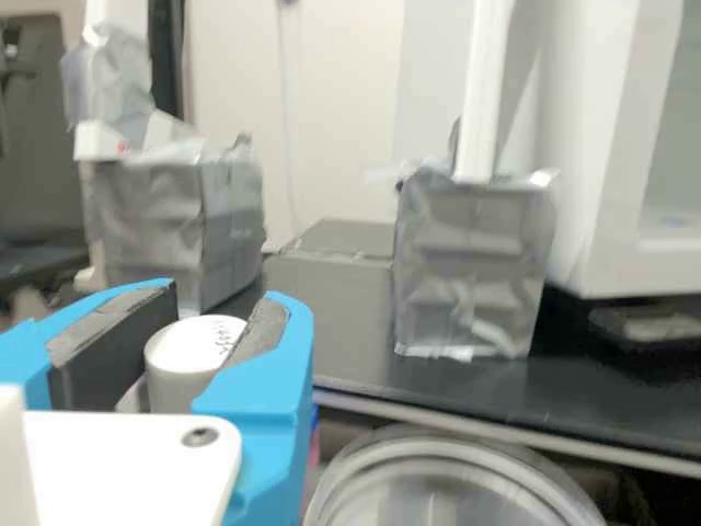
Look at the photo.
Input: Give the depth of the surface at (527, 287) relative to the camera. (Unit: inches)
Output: around 11.7 in
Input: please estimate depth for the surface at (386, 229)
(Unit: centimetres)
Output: around 75.6 cm
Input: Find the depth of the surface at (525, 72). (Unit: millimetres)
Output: around 350 mm
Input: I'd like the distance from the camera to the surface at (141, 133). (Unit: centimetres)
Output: around 36.5 cm
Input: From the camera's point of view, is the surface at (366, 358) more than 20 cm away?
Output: yes
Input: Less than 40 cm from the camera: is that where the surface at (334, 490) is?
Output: yes
